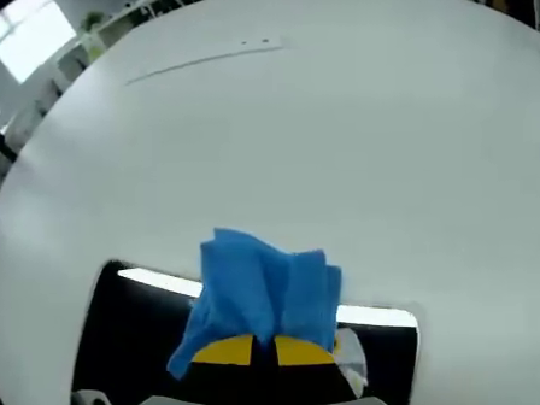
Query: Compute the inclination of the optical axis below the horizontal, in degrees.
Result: ~56°.
